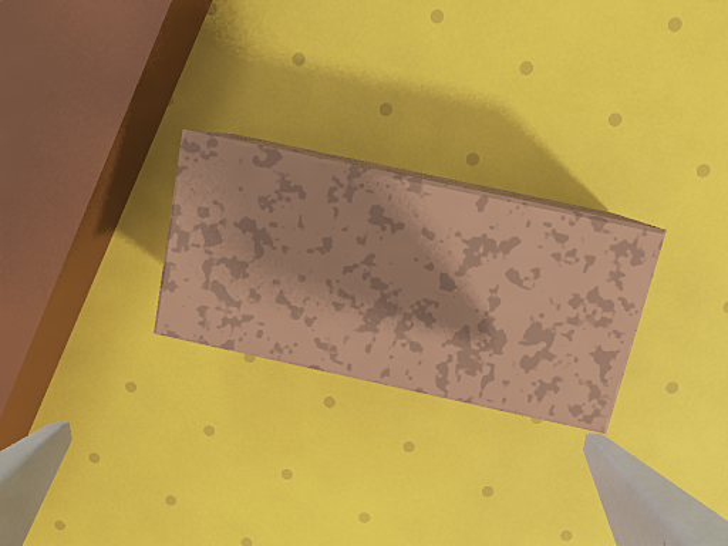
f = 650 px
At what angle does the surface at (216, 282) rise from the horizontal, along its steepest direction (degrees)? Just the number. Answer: 0
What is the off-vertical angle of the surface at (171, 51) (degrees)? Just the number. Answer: 0
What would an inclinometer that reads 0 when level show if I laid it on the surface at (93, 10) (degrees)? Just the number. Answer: 0
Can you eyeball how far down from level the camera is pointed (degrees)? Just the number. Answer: 78
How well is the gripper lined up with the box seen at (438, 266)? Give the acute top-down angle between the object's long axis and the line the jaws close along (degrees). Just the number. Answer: 10
